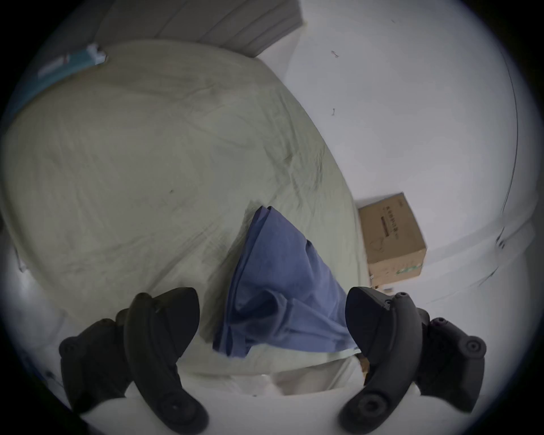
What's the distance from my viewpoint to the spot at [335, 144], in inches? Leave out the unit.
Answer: 39.9
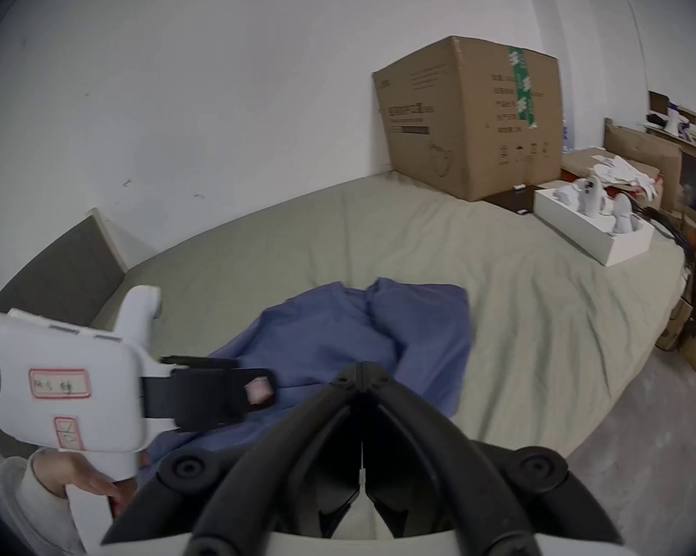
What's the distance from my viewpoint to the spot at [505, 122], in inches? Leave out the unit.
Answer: 21.7
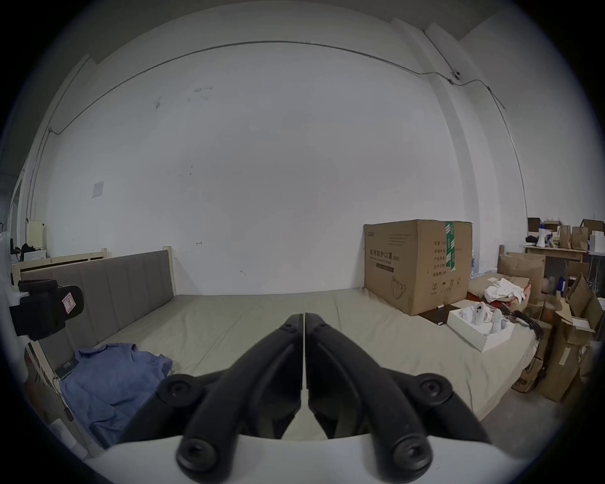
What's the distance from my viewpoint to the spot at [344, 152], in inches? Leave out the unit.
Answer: 50.0
